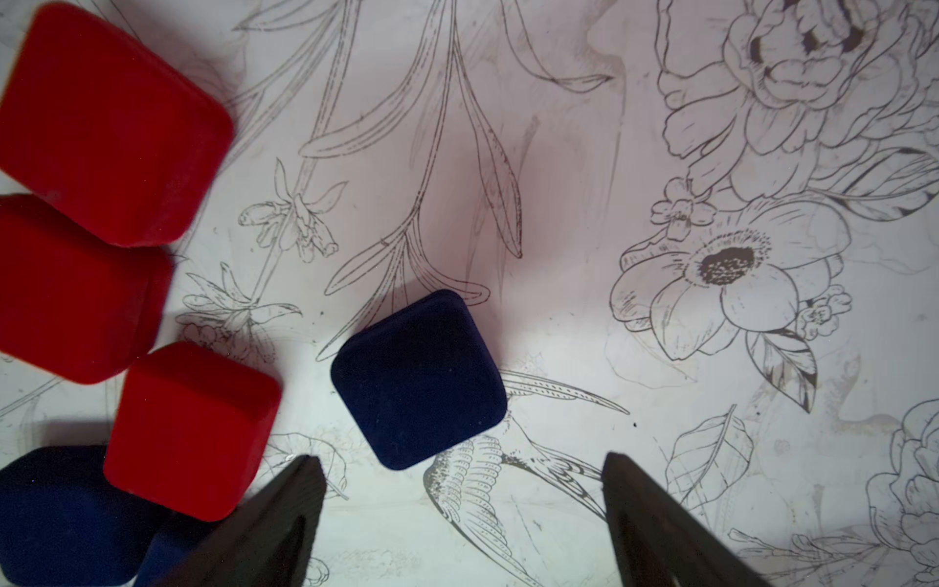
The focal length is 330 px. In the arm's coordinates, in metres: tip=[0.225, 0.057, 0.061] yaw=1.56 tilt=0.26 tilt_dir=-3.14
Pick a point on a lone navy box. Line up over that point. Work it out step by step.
Lone navy box: at (419, 378)
Going straight down, the gripper lands at: (464, 409)
Error right in the image ≈ -0.017 m
Error up in the image ≈ 0.013 m
Image right, in the arm's axes = (cos(yaw), sin(yaw)) = (cos(1.56), sin(1.56)) = (0.011, 1.000)
Image up, in the arm's axes = (-sin(yaw), cos(yaw)) = (-1.000, 0.011)
Move = error right · image right + error up · image up = -0.017 · (0.011, 1.000) + 0.013 · (-1.000, 0.011) = (-0.013, -0.017) m
Target = tip + move = (0.225, 0.057) + (-0.013, -0.017) = (0.212, 0.040) m
Length of the move = √((-0.013)² + (-0.017)²) = 0.021 m
Lined up before moving (within 0.02 m)? 0.021 ≥ 0.02, so no
